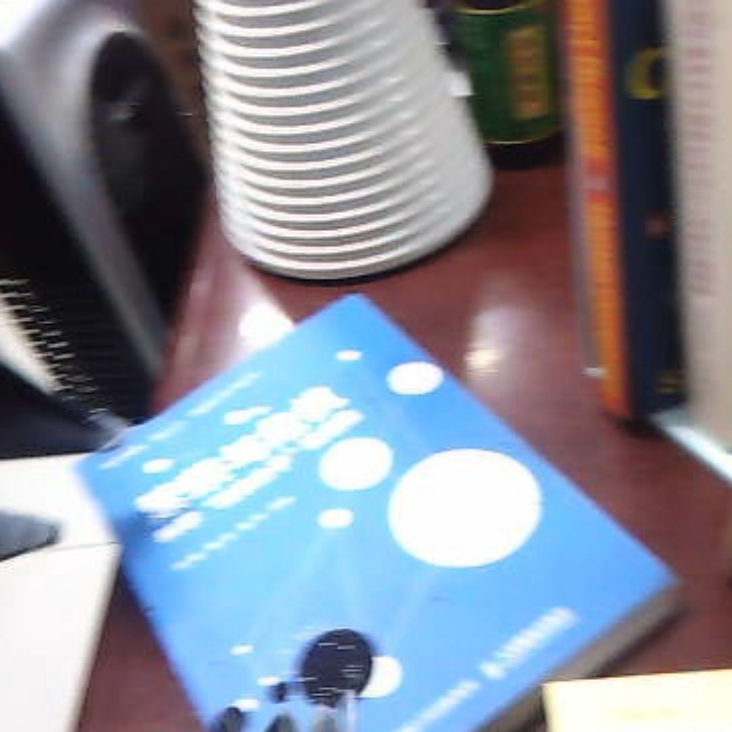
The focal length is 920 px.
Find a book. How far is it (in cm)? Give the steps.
Position in the image: (332, 496)
Opposite edges: (184, 682), (514, 434)
Size in pixels = sqrt((514 - 184)**2 + (682 - 434)**2) = 413 px
Physical size ~ 17.4 cm
Distance from the camera = focal length * physical size / size in pixels = 920 * 17.4 / 413 = 38.8 cm
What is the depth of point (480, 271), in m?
0.516
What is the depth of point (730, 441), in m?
0.384
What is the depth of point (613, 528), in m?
0.369
